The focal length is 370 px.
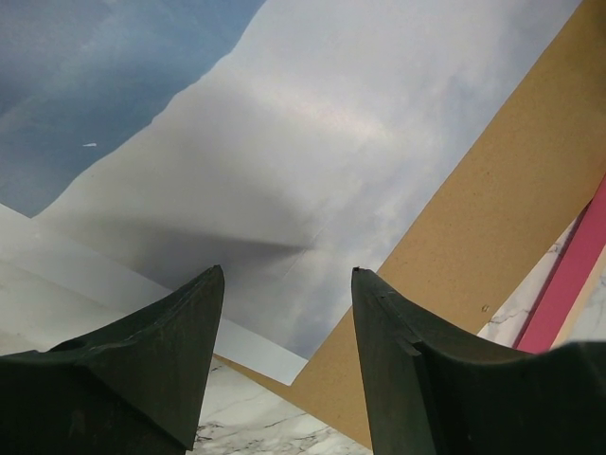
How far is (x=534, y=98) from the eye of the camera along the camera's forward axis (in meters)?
0.199

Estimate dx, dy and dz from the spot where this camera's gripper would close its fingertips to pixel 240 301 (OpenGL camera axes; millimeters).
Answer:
(-22, -12, -15)

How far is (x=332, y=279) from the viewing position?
179mm

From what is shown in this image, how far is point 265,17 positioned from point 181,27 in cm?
3.0

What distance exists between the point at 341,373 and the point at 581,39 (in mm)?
225

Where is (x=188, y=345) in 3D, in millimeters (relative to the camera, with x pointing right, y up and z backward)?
(-32, -31, -102)

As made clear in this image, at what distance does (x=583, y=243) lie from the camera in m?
0.253

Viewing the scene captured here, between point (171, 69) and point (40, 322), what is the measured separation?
0.337ft

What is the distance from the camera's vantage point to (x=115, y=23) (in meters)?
0.115

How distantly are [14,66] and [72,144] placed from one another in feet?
0.082

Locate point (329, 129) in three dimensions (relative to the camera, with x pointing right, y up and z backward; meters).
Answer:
(0.010, 0.043, -0.155)

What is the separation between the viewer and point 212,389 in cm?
17.5

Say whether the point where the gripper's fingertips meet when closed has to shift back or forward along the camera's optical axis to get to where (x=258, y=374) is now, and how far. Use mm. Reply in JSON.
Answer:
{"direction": "forward", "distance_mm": 34}

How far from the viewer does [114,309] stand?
0.143m

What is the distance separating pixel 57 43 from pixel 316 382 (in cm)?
18.4

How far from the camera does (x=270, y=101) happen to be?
0.142m

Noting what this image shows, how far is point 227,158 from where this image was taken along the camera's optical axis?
14.2 centimetres

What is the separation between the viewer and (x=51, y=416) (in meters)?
0.052

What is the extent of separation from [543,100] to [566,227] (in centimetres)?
9.8

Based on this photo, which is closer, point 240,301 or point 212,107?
point 212,107

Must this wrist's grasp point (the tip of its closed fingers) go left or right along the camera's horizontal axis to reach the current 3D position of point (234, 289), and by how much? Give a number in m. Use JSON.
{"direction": "left", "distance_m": 0.024}

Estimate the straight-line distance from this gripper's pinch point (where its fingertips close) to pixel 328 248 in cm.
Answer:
3.1

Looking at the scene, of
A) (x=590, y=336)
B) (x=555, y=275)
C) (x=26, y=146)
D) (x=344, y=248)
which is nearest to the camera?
(x=26, y=146)

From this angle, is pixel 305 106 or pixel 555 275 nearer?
pixel 305 106

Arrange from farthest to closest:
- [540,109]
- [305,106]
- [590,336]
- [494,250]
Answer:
[590,336] > [494,250] > [540,109] > [305,106]

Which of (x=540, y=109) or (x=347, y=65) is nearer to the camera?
(x=347, y=65)

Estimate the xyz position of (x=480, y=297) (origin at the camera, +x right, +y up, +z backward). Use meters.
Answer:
(0.112, -0.042, -0.235)
